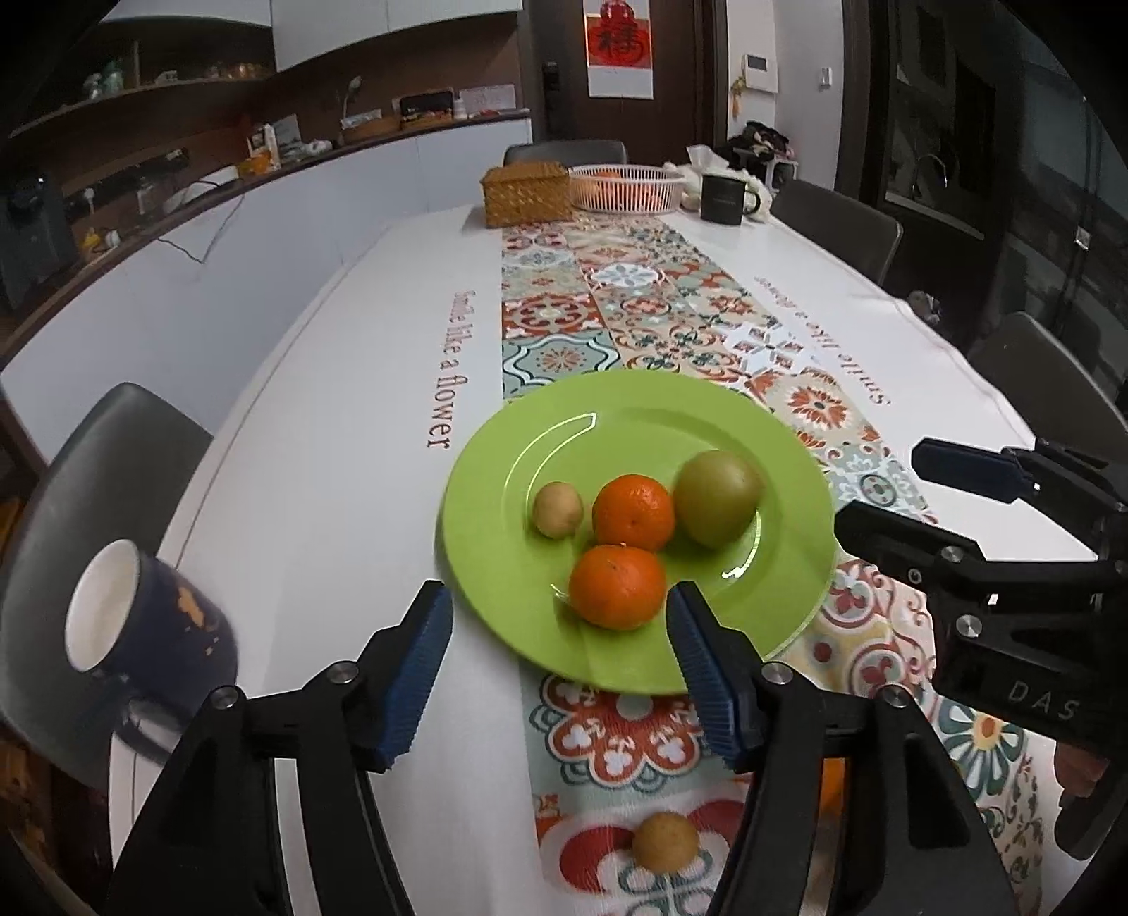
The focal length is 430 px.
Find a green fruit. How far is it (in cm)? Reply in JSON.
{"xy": [718, 491], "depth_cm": 19.5}
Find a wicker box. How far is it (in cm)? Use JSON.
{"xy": [522, 192], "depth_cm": 64.2}
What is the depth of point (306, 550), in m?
0.238
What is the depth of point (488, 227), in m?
0.691
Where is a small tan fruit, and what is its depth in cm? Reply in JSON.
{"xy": [558, 506], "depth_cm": 21.4}
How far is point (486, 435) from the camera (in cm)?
26.4
